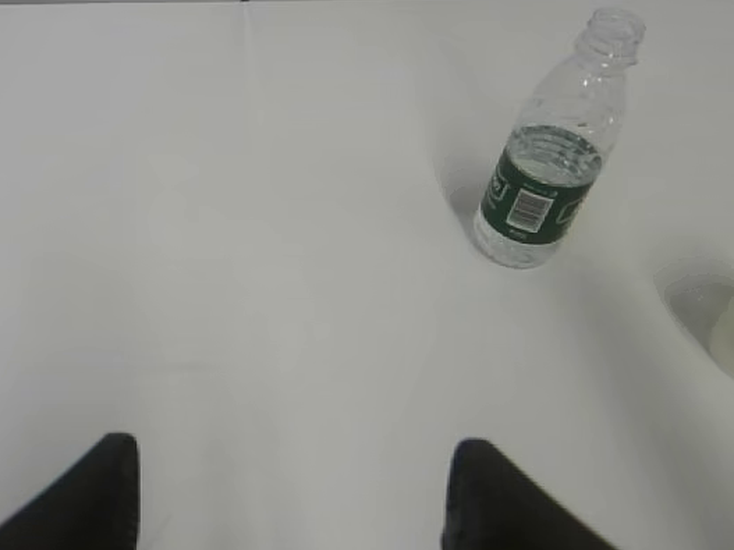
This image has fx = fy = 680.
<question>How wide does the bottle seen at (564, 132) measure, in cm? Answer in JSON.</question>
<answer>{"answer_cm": 5.7}</answer>
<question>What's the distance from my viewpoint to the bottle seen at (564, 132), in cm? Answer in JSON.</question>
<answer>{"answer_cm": 40.3}</answer>
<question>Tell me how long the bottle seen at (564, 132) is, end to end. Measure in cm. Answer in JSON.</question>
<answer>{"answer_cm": 16.8}</answer>
